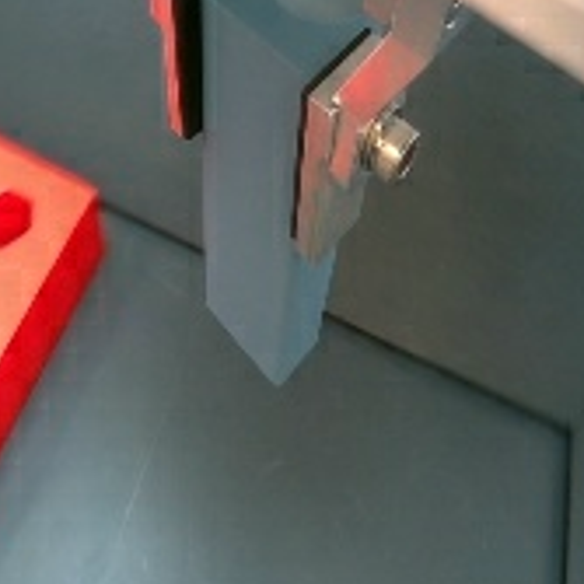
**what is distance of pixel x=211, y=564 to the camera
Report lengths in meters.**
approx. 0.315 meters

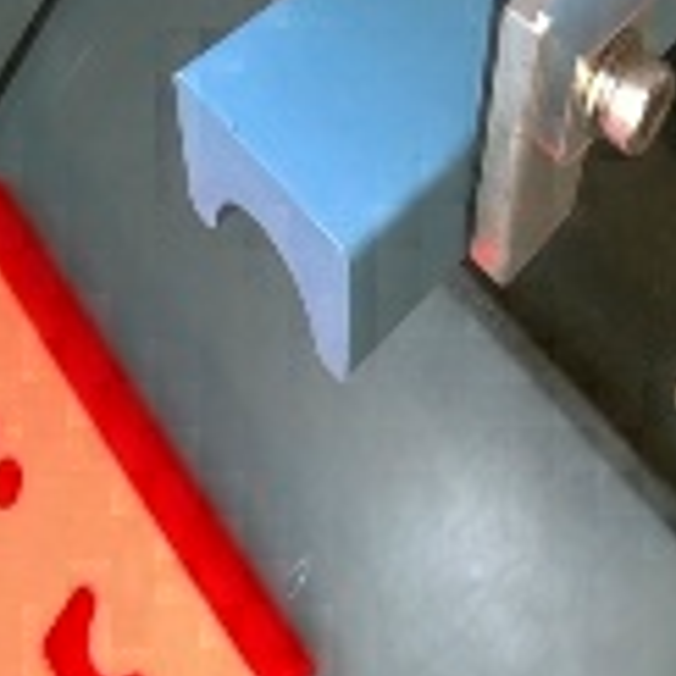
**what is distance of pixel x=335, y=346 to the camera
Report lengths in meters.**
approx. 0.130 meters

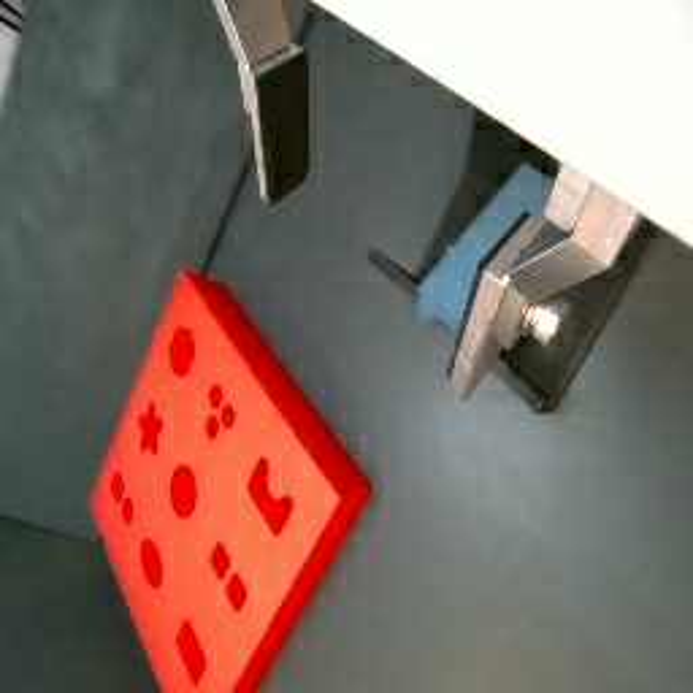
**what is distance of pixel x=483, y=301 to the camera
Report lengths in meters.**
approx. 0.111 meters

